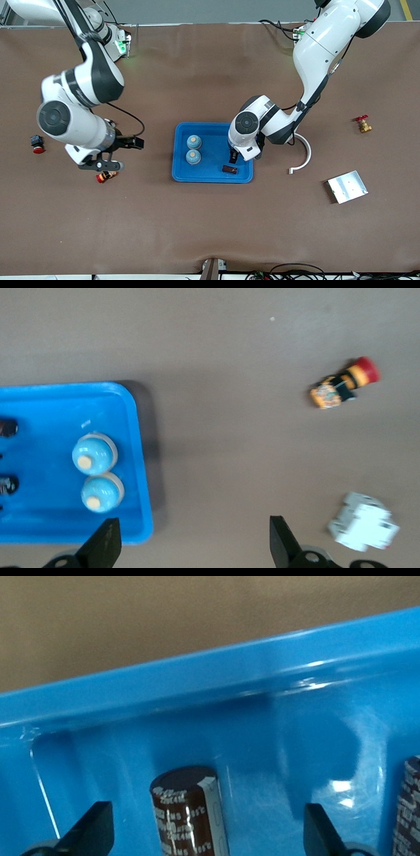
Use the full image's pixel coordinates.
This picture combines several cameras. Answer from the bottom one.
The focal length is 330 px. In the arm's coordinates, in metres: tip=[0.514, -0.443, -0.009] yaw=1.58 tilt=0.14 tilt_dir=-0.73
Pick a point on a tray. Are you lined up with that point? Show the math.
Tray: at (209, 687)
Spot straight below the gripper: (208, 820)
Offset right in the picture ≈ 0.008 m
Offset up in the picture ≈ 0.074 m
Picture right, in the arm's axes = (cos(yaw), sin(yaw)) = (cos(1.58), sin(1.58)) = (-0.009, 1.000)
Picture up, in the arm's axes = (-sin(yaw), cos(yaw)) = (-1.000, -0.009)
Move = offset right × picture right + offset up × picture up = 0.008 × (-0.009, 1.000) + 0.074 × (-1.000, -0.009) = (-0.074, 0.007) m
Target = tip + move = (0.514, -0.443) + (-0.074, 0.007) = (0.440, -0.436) m
Length of the move = √((-0.074)² + 0.007²) = 0.074 m
Lined up (within 0.02 m)? 0.074 ≥ 0.02, so no
